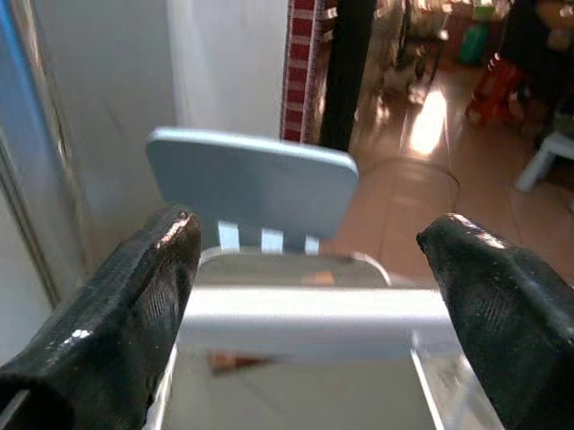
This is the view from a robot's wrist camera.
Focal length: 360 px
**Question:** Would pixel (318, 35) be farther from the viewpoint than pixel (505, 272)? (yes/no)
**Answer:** yes

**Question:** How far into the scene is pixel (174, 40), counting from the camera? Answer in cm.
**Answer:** 92.9 centimeters

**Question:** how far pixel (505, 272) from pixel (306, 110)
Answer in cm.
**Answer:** 86.8 centimeters

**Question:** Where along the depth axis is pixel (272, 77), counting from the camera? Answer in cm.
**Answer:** 90.3 centimeters

